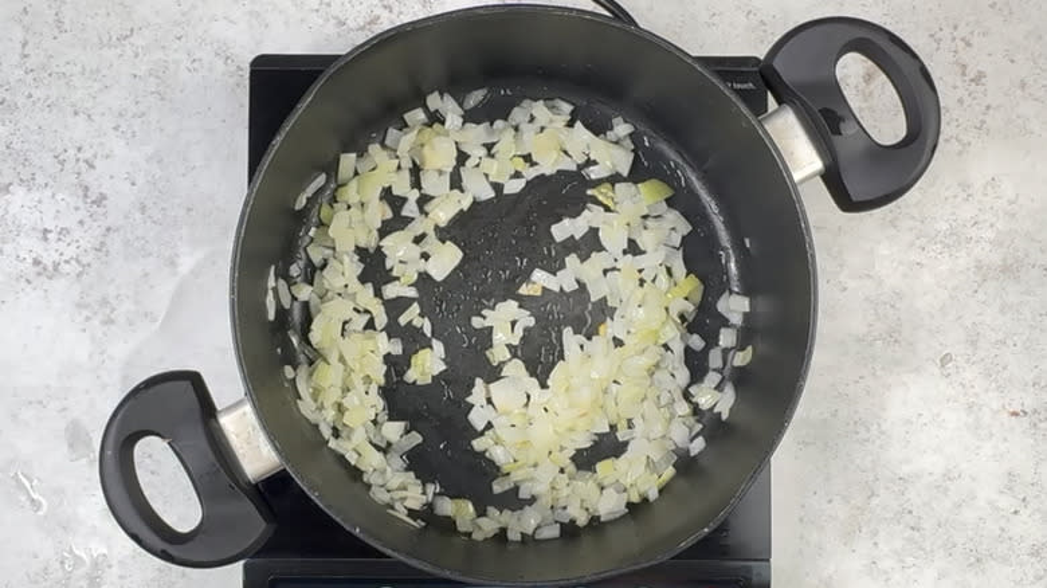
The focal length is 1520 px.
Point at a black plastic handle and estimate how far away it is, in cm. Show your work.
Position in the image: (200, 462)
Opposite edges: (136, 385), (227, 563)
Apparent size = √((227 - 136)² + (563 - 385)²) = 200 px
Physical size ≈ 8.6 cm
Distance from the camera = focal length × physical size / apparent size = 1520 × 8.6 / 200 = 65.4 cm
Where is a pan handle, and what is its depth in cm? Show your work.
Position in the image: (836, 118)
Opposite edges: (806, 23), (905, 192)
Apparent size = √((905 - 806)² + (192 - 23)²) = 196 px
Physical size ≈ 8.8 cm
Distance from the camera = focal length × physical size / apparent size = 1520 × 8.8 / 196 = 68.2 cm
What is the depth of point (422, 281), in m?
0.75
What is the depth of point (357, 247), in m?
0.75
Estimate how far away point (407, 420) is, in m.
0.74
